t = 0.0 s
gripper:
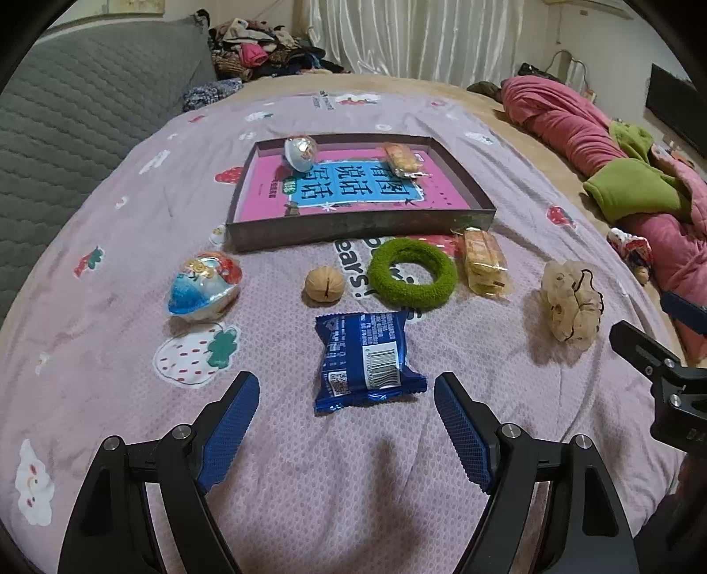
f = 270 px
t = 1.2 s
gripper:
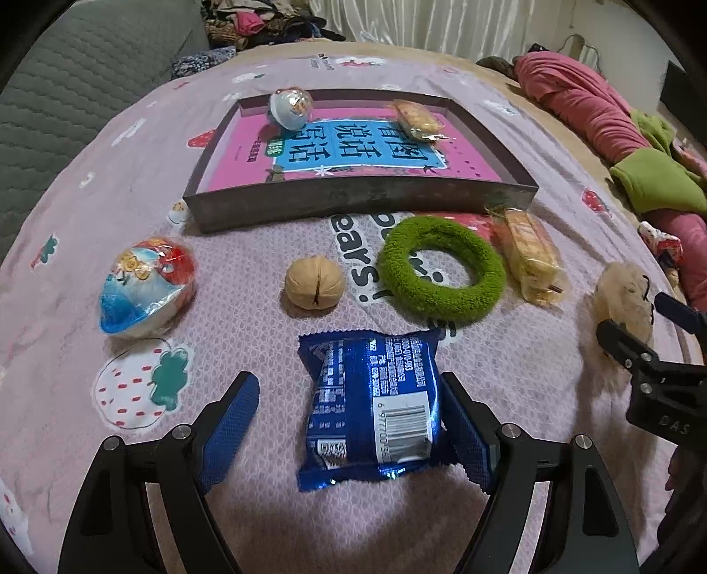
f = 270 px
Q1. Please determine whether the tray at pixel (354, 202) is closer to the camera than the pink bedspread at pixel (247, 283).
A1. no

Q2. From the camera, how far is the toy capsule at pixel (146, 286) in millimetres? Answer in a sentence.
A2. The toy capsule at pixel (146, 286) appears at a camera distance of 113 mm.

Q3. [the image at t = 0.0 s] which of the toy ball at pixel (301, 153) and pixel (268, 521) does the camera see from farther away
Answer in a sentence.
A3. Of the toy ball at pixel (301, 153) and pixel (268, 521), the one sitting further away is the toy ball at pixel (301, 153).

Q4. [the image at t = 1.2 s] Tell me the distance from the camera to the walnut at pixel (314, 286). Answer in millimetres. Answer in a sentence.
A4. Along the camera's viewing axis, the walnut at pixel (314, 286) is 137 mm out.

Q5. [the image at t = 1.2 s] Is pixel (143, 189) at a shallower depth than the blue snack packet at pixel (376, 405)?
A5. no

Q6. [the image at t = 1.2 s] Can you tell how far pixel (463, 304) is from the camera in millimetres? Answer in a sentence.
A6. The distance from the camera to pixel (463, 304) comes out to 136 mm.

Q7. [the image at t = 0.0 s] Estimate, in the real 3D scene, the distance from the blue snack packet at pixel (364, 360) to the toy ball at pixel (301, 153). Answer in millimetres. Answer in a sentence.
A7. The distance separating the blue snack packet at pixel (364, 360) and the toy ball at pixel (301, 153) is roughly 299 mm.

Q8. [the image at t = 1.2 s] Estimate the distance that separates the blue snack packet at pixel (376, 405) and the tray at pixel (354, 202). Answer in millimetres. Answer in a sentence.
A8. Measured point to point, the blue snack packet at pixel (376, 405) and the tray at pixel (354, 202) are 149 mm apart.

